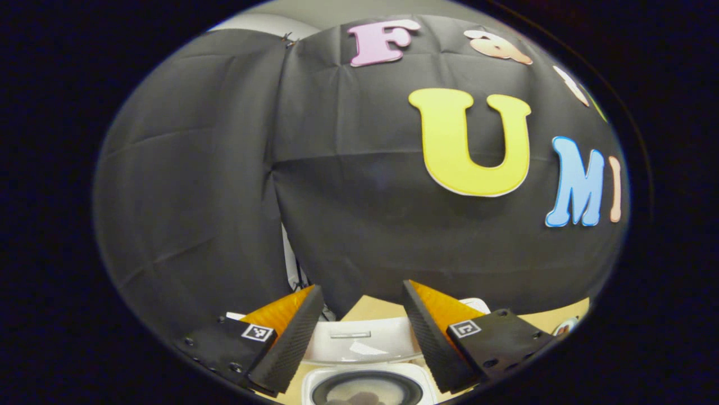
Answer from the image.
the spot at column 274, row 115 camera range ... 0.590 m
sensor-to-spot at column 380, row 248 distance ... 0.573 m
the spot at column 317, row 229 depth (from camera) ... 0.653 m
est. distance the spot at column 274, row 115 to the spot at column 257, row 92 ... 0.148 m
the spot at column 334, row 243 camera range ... 0.637 m
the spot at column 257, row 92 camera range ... 0.500 m
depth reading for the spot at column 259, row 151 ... 0.568 m
